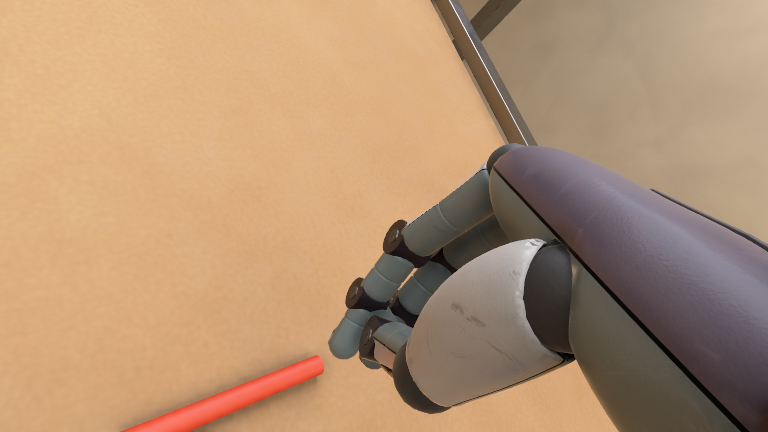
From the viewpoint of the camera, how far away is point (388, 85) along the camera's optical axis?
0.60m

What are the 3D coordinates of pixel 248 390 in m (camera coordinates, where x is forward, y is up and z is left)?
(0.289, -0.125, 0.097)

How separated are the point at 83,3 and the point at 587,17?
1958 millimetres

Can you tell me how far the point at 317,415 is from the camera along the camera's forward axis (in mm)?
324

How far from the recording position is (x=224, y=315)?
31.8 centimetres

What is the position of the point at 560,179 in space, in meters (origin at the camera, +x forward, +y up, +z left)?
(0.094, 0.009, -0.041)

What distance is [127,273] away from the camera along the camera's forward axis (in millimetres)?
293

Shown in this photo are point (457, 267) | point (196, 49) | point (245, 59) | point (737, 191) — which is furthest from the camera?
point (737, 191)

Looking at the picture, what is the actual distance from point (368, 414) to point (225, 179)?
24.7 centimetres

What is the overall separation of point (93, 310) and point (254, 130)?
0.22 m

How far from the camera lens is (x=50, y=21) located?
0.35 m

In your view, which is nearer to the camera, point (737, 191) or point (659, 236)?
point (659, 236)

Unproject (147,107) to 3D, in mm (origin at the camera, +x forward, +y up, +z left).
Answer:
(362, 98, 213)

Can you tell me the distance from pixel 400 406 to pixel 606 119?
1.78 m

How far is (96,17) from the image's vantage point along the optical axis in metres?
0.37

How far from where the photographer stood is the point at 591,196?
8.4cm

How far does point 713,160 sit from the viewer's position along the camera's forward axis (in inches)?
58.72

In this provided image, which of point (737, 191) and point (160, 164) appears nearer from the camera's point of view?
point (160, 164)

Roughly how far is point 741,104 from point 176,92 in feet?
5.95

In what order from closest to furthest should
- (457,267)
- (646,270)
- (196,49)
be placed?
(646,270) < (457,267) < (196,49)

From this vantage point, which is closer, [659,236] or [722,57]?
[659,236]

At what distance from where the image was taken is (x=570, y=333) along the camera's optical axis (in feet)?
0.24

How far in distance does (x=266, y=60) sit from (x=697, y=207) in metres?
1.71
